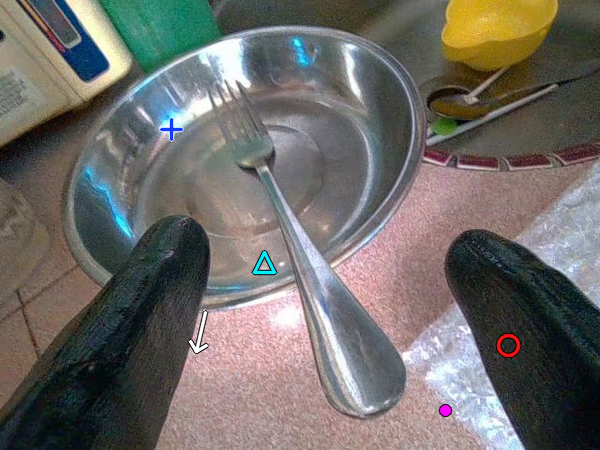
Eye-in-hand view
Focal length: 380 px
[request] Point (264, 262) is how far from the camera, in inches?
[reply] About 6.6 inches
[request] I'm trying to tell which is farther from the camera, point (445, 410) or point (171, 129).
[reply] Point (171, 129)
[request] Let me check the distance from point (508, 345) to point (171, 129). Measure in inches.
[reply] About 7.9 inches
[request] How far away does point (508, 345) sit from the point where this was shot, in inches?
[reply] About 3.0 inches
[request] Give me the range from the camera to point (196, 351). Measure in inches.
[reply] About 6.0 inches
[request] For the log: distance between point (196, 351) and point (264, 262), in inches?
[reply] About 1.8 inches
